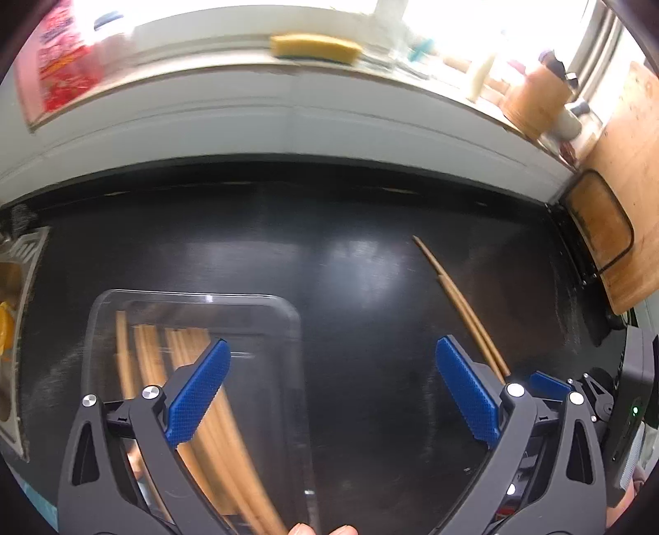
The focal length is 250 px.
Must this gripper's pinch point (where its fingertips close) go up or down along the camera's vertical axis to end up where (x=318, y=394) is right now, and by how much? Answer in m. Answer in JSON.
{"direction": "down", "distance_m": 0.086}

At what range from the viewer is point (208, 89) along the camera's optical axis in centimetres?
21.3

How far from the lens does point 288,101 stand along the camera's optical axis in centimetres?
25.1

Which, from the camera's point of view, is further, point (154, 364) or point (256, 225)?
point (256, 225)

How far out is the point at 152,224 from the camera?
0.888ft

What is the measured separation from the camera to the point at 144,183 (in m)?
0.29

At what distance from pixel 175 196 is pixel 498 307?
19.46 inches

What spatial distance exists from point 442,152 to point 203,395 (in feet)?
1.36

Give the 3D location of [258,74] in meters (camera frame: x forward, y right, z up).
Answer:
(0.213, -0.079, 0.214)

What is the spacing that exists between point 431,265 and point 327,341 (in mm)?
176

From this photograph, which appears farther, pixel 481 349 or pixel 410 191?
pixel 410 191

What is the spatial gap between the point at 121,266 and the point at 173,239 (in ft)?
0.26

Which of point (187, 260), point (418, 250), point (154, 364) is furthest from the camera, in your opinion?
point (418, 250)

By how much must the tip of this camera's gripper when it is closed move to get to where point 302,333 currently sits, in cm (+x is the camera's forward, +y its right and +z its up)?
(11.5, -2.6, -3.2)

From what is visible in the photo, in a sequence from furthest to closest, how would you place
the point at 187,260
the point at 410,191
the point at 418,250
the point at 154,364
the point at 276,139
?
the point at 410,191, the point at 418,250, the point at 276,139, the point at 187,260, the point at 154,364

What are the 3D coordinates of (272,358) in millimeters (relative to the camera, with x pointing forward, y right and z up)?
(226, -54, -88)

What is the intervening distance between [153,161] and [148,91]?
0.11m

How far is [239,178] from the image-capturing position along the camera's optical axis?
32.6 cm

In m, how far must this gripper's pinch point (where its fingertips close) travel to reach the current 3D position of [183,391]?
0.08

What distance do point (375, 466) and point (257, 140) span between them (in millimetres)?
400

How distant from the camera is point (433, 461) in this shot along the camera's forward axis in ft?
0.63

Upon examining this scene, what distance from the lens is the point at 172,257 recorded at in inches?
10.04

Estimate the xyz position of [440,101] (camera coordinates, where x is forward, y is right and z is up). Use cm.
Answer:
(26.0, 14.8, 22.0)

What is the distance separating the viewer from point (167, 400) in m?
0.07

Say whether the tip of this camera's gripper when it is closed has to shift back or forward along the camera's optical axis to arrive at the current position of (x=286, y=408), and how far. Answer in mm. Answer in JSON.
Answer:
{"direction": "forward", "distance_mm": 74}

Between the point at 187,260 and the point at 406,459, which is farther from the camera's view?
the point at 187,260

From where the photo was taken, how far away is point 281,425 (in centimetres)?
19.4
